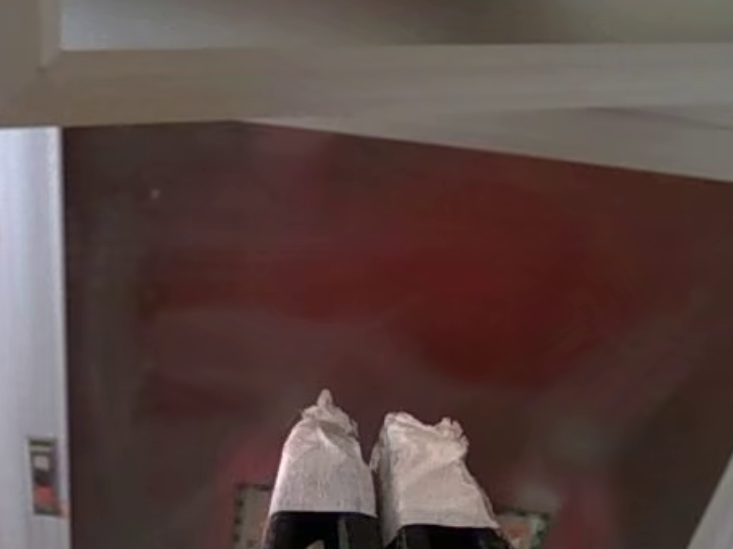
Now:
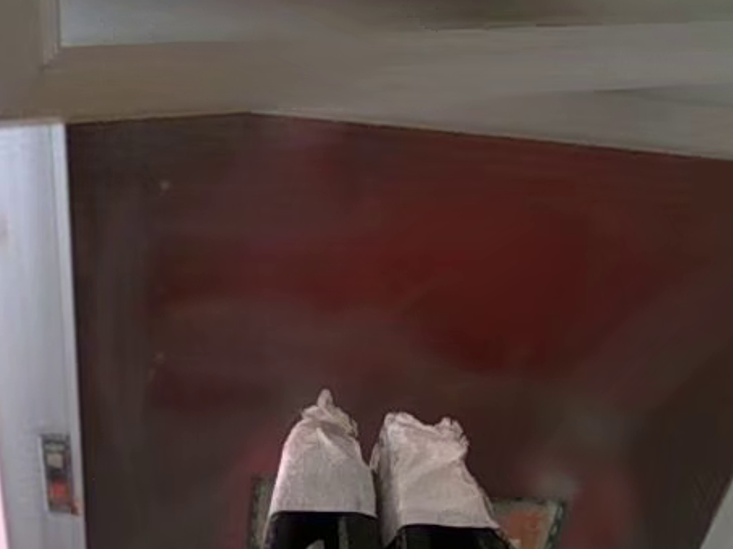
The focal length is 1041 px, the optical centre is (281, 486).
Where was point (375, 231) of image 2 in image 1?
[365, 242]
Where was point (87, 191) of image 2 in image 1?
[80, 196]
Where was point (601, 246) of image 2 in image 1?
[587, 262]
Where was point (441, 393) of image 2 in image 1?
[430, 403]
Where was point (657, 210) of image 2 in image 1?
[643, 228]
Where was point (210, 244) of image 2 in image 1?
[201, 251]
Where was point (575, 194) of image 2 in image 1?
[563, 210]
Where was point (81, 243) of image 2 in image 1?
[73, 247]
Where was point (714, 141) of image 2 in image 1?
[700, 161]
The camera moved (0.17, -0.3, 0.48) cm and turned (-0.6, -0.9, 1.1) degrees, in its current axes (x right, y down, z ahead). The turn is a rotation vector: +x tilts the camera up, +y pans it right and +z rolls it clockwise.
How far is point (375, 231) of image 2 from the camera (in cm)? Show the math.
Match in image 1: (365, 242)
Lens distortion: small
With the camera's turn undone = (365, 242) rotated by (0.6, 0.9, -1.1) degrees = (377, 228)
Disparity in y = 228 - 231 = -3 px, too small to triangulate
Depth by eye ≈ 73.9 cm
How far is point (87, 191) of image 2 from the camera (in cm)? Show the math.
Match in image 1: (80, 196)
Lens distortion: small
With the camera's turn undone = (80, 196) rotated by (0.6, 0.9, -1.1) degrees = (91, 189)
Disparity in x = 91 - 87 = 4 px, too small to triangulate
Depth by eye ≈ 73.0 cm
